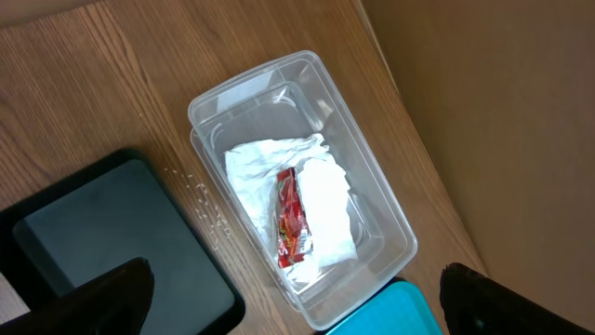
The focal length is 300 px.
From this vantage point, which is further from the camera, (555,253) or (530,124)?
(555,253)

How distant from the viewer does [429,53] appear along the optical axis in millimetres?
486

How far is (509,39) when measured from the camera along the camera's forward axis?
0.38 metres

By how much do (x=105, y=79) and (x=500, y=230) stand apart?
66.0 centimetres

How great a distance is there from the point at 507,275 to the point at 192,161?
0.59m

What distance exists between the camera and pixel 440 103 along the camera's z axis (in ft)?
1.67

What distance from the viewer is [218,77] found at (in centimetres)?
45.3

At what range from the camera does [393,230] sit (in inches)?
17.79

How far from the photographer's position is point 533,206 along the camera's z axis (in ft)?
1.46

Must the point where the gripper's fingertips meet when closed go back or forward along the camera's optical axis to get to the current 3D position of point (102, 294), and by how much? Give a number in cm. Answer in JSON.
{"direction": "back", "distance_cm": 2.4}

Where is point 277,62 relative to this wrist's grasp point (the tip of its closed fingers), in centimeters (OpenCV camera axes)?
(-2.6, -16.6, 28.2)

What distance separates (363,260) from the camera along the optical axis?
0.49m

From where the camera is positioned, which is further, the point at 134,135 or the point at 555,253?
the point at 555,253

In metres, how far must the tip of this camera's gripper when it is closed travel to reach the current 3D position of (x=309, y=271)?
0.37

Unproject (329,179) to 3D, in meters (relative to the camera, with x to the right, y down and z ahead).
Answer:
(0.046, 0.016, 0.459)

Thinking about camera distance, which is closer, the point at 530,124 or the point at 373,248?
the point at 530,124

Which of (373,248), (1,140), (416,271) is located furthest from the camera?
(416,271)

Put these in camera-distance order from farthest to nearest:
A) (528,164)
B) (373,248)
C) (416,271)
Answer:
1. (416,271)
2. (373,248)
3. (528,164)

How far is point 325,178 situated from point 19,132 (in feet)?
1.31

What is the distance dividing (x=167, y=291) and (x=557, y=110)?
54.1cm

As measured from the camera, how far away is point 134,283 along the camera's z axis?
8.5cm

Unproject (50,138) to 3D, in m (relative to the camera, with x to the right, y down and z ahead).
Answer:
(-0.313, -0.038, 0.376)

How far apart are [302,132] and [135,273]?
41.1cm

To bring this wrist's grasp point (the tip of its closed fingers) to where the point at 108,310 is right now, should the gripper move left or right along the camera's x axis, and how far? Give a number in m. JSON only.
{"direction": "left", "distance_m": 0.046}

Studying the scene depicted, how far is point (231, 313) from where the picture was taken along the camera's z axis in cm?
42.2

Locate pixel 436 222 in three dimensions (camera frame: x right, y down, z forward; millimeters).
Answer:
(256, 101, 561)

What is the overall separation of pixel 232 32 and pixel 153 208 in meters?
0.29
